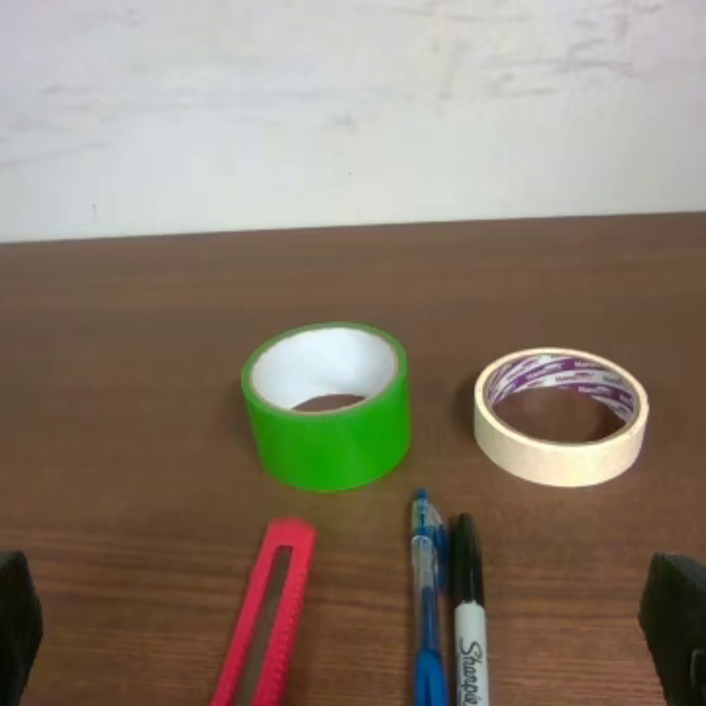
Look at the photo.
- Tracing a straight line with your finger from the white tape roll at x=550, y=461 toward the green-edged tape roll at x=332, y=450, do you move left or right?
= left
- If the image were mistakenly rotated 180 degrees, which side of centre would the white tape roll at x=550, y=461 land on, right or left?
= left
